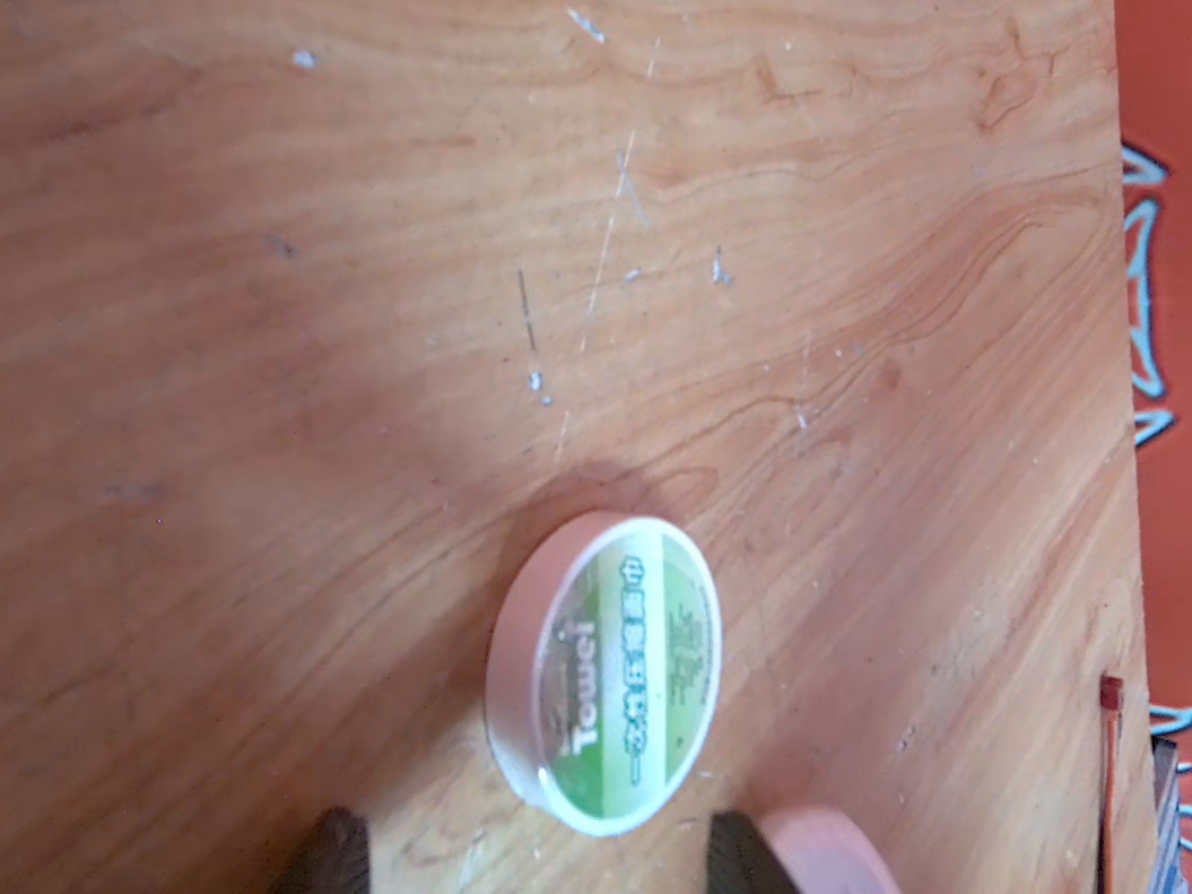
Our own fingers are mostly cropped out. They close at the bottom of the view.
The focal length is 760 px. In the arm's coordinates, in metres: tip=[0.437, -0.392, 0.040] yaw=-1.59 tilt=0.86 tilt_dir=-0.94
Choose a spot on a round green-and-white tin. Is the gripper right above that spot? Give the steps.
Round green-and-white tin: at (606, 676)
Going straight down, the gripper lands at: (454, 804)
Gap right in the picture ~ 0.020 m
Gap up in the picture ~ 0.014 m
Picture right, in the arm's axes = (cos(yaw), sin(yaw)) = (cos(-1.59), sin(-1.59)) = (-0.019, -1.000)
Picture up, in the arm's axes = (-sin(yaw), cos(yaw)) = (1.000, -0.019)
Move = gap right * picture right + gap up * picture up = 0.020 * (-0.019, -1.000) + 0.014 * (1.000, -0.019) = (0.014, -0.020) m
New position = tip + move = (0.437, -0.392) + (0.014, -0.020) = (0.451, -0.412) m
Length of the move = sqrt(0.014**2 + (-0.020)**2) = 0.024 m
Lined up (within 0.02 m)? 0.024 >= 0.02, so no
